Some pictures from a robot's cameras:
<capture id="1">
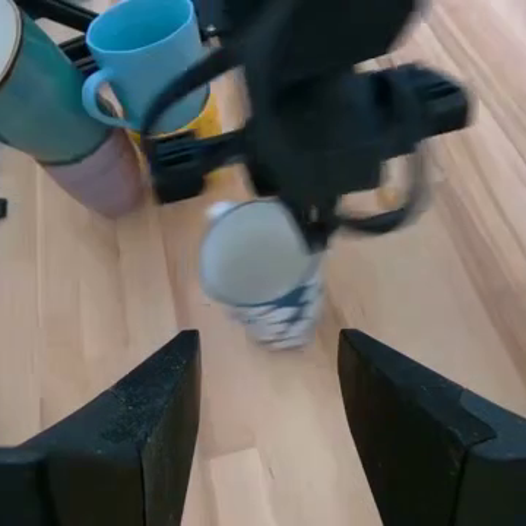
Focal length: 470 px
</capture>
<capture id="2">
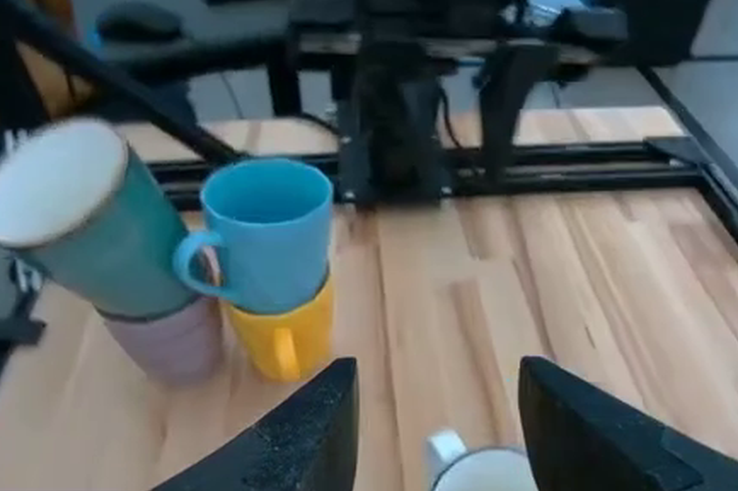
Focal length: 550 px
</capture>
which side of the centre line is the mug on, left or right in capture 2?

Left

